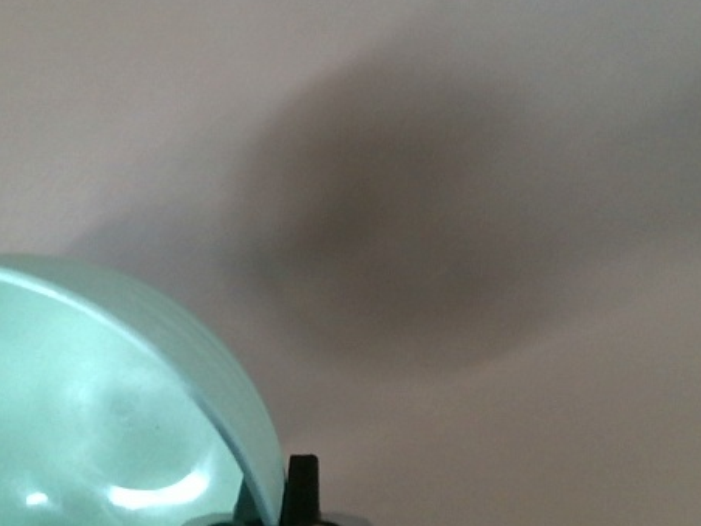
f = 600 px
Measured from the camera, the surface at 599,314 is 25cm away.
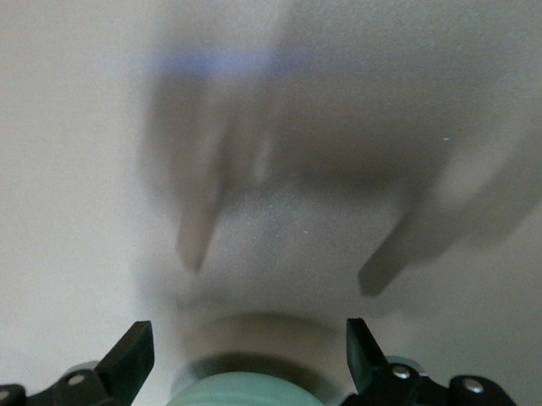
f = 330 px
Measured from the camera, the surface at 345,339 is 18cm away.
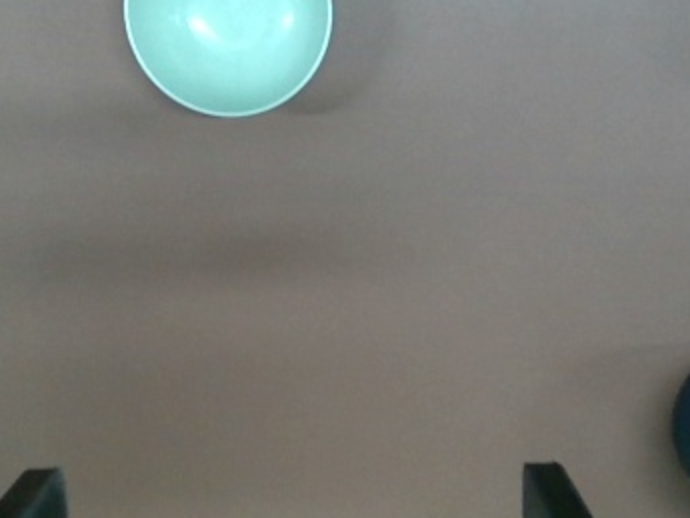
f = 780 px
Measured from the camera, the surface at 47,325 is 62cm away.
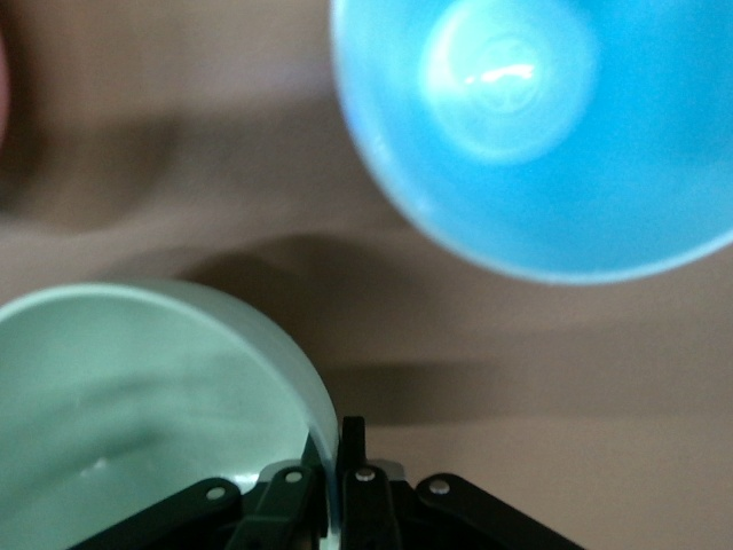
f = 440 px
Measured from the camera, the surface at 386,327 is 17cm away.
